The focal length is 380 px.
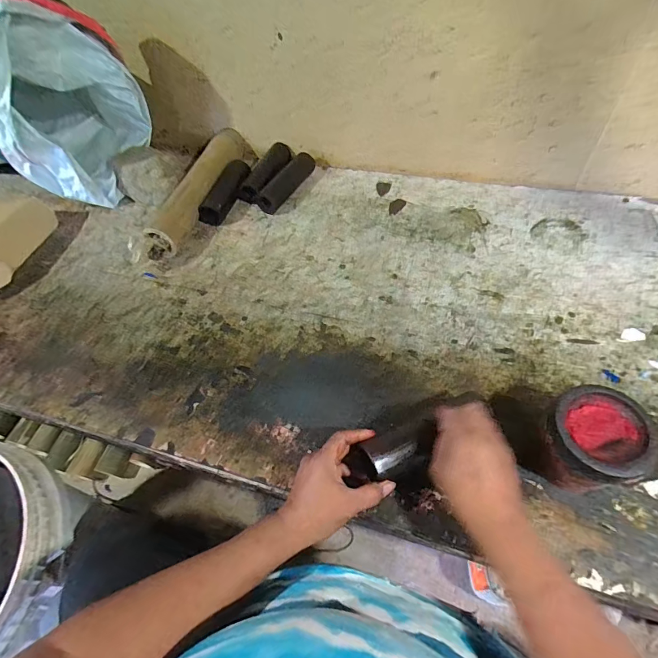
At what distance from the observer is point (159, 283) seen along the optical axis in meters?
0.742

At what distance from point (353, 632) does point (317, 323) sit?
43.6 centimetres

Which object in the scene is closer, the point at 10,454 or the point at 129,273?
the point at 10,454

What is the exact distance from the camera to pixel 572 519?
0.461m

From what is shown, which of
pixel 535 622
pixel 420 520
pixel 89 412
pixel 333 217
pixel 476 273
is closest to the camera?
pixel 535 622

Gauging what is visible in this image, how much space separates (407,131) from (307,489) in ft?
2.503

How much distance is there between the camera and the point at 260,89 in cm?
85.1

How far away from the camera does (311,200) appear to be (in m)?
0.871

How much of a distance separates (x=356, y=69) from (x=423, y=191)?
11.07 inches

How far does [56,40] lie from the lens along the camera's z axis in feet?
2.322

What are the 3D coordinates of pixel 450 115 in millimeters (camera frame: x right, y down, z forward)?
(250, -439, 781)

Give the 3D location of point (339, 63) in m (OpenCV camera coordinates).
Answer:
(0.021, -0.542, 0.775)

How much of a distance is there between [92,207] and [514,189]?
0.970m

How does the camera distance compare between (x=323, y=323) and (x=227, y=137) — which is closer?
(x=323, y=323)

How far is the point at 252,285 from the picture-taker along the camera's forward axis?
28.61 inches

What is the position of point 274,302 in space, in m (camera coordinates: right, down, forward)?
(-0.100, -0.048, 0.696)

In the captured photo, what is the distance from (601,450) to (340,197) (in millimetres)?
684

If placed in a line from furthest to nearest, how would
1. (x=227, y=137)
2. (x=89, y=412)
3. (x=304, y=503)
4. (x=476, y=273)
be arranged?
(x=227, y=137)
(x=476, y=273)
(x=89, y=412)
(x=304, y=503)

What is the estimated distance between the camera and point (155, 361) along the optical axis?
2.054ft

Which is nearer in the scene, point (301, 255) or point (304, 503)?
point (304, 503)

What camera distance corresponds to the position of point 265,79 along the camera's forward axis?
83.5 centimetres

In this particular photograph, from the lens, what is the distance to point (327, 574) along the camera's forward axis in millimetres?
422

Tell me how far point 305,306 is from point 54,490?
1.701 ft
